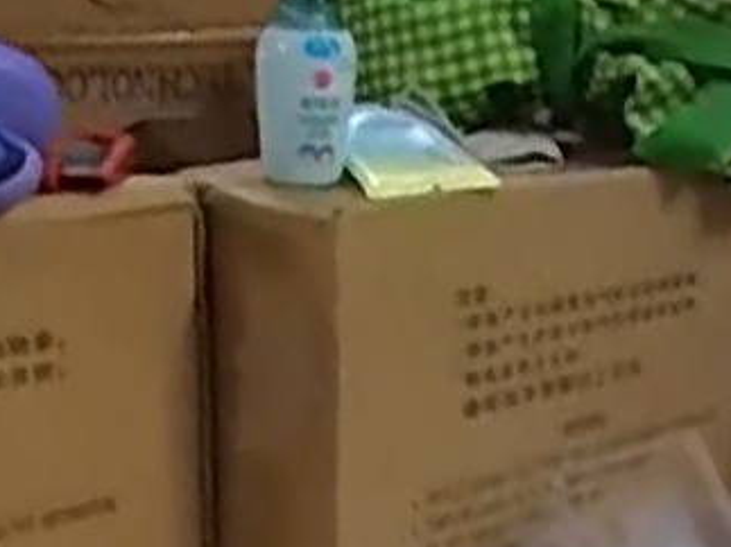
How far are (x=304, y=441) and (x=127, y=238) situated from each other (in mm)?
103

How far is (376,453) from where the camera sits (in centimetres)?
64.4

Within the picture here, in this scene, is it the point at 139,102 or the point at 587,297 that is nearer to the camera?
the point at 587,297

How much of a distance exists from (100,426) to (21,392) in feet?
0.120

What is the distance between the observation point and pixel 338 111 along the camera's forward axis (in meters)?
0.670

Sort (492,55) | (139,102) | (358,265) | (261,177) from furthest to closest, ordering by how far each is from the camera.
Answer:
(139,102) > (492,55) > (261,177) > (358,265)

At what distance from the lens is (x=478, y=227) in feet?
2.196

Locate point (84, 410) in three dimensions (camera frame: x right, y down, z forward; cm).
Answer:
(-10.6, 5.2, 63.2)

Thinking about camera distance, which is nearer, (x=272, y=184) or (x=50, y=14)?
(x=272, y=184)

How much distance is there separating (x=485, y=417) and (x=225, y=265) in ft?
0.407

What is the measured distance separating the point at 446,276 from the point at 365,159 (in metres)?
0.067

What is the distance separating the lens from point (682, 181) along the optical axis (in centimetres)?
73.8

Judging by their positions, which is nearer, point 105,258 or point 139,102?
point 105,258

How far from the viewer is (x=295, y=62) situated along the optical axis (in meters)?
0.649

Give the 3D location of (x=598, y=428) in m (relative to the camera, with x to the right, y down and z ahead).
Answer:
(0.102, 0.068, 0.731)

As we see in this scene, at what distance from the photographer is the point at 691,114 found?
0.733 metres

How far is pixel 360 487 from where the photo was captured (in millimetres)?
639

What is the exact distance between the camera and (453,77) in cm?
76.7

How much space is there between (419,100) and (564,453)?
0.170 metres

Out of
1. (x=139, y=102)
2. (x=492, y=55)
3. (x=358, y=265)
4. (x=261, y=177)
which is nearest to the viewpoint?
(x=358, y=265)

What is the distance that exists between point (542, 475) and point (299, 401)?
0.424 ft

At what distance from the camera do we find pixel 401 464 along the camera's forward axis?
2.148 feet

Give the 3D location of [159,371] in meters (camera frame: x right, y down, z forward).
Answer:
(-0.079, 0.038, 0.645)
